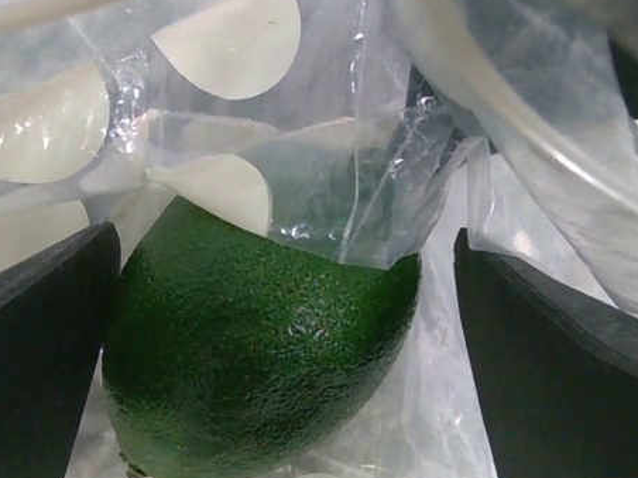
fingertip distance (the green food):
0.036 metres
